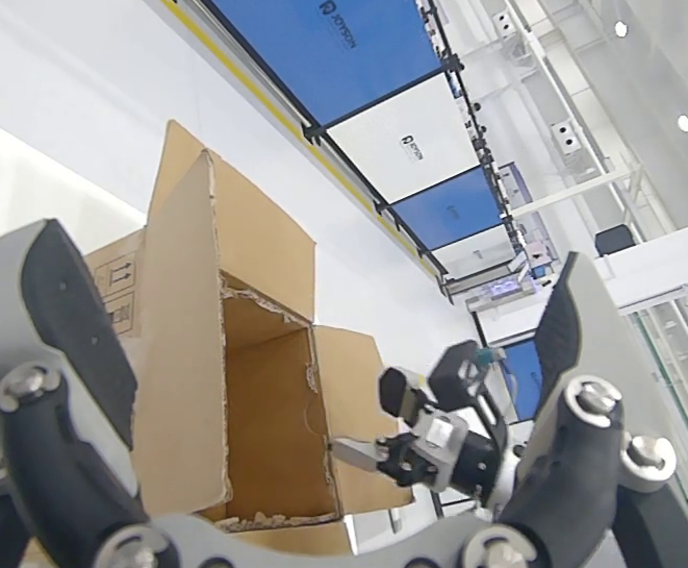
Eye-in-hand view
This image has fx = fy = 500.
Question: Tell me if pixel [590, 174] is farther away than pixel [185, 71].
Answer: yes

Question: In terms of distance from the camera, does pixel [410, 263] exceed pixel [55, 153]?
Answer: yes

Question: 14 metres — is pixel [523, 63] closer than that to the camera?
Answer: yes

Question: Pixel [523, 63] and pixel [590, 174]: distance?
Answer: roughly 1.85 metres

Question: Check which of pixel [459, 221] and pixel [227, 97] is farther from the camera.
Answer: pixel [459, 221]

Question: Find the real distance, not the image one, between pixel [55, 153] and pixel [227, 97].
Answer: roughly 1.35 metres

